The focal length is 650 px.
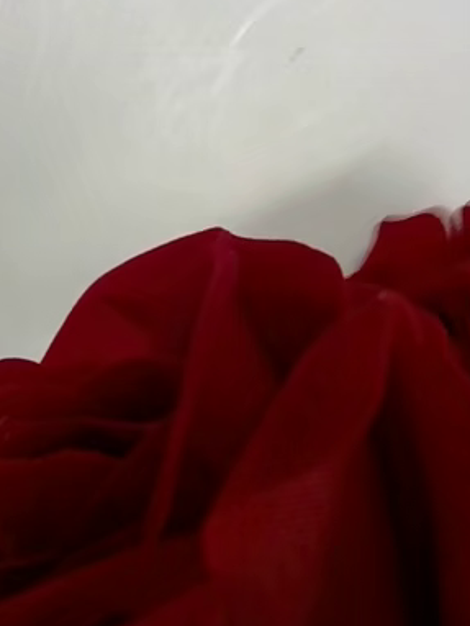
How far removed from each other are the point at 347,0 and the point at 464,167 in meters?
0.052

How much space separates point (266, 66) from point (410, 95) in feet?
0.126

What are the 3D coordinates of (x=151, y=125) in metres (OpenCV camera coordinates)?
(-0.021, -0.047, 0.163)

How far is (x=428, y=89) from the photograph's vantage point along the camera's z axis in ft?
0.560

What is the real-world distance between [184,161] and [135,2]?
0.040m

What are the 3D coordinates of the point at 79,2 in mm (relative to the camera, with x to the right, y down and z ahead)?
(-38, -76, 157)

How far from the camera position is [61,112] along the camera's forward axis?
0.160m

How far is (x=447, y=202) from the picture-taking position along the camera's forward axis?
0.576 feet

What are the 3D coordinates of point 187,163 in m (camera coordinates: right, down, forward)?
(-0.012, -0.038, 0.166)

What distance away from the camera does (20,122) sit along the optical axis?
0.159 m

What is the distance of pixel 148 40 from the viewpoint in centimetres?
16.0

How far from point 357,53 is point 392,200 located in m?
0.038

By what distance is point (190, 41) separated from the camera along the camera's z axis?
161 millimetres

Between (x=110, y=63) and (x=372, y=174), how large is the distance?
0.073m

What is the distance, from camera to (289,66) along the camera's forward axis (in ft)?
0.542

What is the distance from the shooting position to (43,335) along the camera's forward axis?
167 millimetres

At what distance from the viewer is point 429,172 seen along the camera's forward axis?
17.4 cm

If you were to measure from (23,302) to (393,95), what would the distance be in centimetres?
11.0
